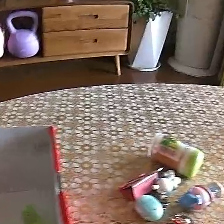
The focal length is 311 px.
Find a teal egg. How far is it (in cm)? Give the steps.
Location: (149, 208)
Opposite edges: (139, 198), (160, 219)
Apparent span = sqrt((160 - 139)^2 + (219 - 198)^2) = 30 px
Actual span: about 3.9 cm
Distance from the camera = focal length * actual span / apparent span = 311 * 3.9 / 30 = 40.4 cm
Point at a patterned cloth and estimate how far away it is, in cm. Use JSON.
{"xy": [165, 114], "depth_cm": 60.8}
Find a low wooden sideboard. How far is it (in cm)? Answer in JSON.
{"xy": [41, 22], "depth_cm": 154.7}
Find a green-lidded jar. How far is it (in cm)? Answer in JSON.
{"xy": [177, 154], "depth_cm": 44.8}
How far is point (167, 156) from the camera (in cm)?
45.8
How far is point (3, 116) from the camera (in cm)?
59.3
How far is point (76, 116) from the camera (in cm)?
59.3
